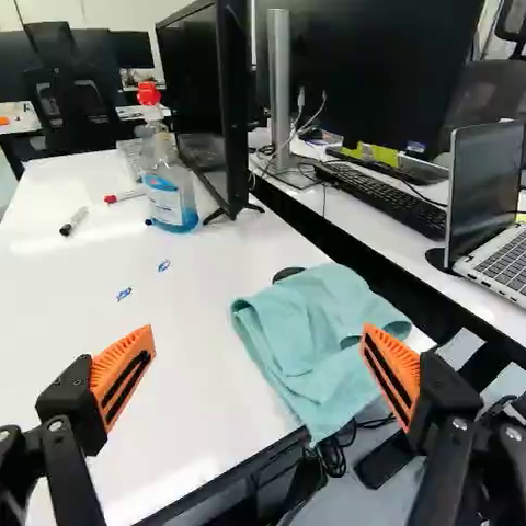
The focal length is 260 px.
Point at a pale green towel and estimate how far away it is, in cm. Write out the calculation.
Pixel: (317, 334)
Edge pixels: (288, 276), (373, 401)
Apparent size = sqrt((373 - 288)^2 + (401 - 276)^2) = 151 px
Real size ≈ 20.1 cm
Depth = focal length * real size / apparent size = 260 * 20.1 / 151 = 34.6 cm
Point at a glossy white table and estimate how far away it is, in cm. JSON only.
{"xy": [190, 396], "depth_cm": 29.0}
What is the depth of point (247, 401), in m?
0.287
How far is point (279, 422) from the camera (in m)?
0.272
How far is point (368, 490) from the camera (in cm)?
83.0
